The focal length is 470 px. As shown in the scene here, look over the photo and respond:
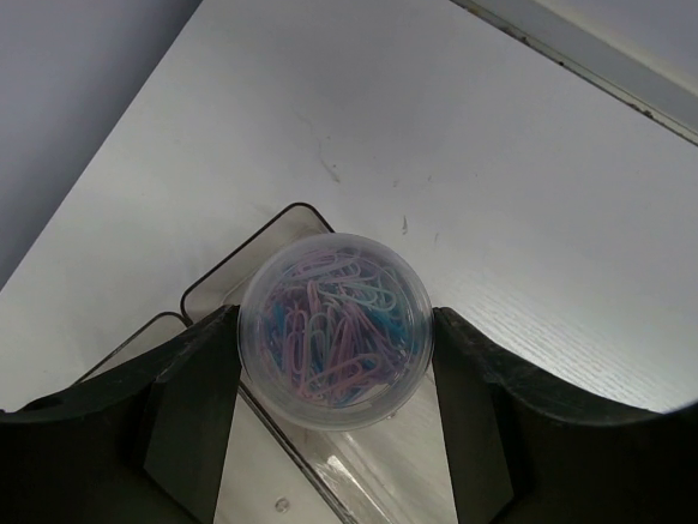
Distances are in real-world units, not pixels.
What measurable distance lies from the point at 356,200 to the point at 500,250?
8.9cm

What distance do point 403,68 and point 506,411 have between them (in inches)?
9.95

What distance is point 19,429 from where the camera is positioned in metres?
0.051

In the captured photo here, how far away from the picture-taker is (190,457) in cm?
10.1

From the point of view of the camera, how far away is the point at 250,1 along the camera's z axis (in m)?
0.291

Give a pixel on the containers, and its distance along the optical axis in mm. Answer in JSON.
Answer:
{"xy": [290, 224], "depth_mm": 226}

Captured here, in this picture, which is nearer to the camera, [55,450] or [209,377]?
[55,450]

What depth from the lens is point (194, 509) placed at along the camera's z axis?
0.103 m

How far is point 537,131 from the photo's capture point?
0.279 metres

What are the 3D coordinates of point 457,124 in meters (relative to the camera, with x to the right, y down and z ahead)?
(0.065, -0.083, 0.280)

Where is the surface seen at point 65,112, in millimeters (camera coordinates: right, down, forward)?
(-161, -85, 267)

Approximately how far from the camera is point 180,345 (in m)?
0.108

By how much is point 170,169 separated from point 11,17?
0.327ft

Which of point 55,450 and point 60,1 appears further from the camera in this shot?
point 60,1

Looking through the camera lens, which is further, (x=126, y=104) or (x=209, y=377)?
(x=126, y=104)

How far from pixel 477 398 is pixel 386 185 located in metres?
0.198

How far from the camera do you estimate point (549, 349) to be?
0.872 ft

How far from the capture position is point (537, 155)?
277 millimetres
